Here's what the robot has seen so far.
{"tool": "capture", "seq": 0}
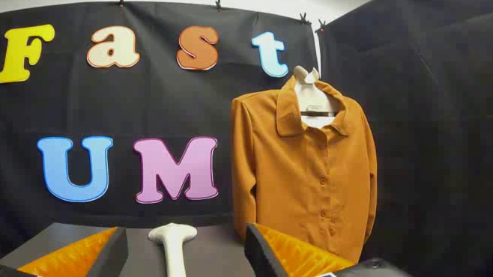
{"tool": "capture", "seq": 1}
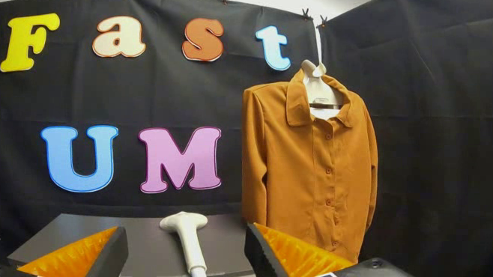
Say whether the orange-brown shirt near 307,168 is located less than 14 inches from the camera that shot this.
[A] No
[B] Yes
[A]
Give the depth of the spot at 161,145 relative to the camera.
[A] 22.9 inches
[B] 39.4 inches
[B]
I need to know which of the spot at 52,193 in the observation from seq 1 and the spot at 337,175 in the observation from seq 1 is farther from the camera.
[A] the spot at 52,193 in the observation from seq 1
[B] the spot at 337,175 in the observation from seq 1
[A]
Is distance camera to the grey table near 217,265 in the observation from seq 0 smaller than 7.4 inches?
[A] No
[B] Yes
[A]
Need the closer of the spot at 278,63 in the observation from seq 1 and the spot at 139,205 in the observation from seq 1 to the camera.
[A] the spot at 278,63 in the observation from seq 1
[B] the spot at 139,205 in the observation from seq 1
[B]
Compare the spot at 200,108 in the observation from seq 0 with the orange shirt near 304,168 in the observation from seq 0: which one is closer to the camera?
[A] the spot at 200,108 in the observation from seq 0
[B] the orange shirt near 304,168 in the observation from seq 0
[B]
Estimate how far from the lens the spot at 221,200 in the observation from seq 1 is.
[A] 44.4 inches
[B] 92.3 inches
[A]
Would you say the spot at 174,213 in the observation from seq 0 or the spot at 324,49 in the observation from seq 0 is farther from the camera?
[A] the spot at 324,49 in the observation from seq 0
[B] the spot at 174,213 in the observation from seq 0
[A]
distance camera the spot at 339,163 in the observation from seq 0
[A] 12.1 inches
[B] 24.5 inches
[B]
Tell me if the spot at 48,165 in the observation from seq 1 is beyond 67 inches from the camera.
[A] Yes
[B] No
[B]
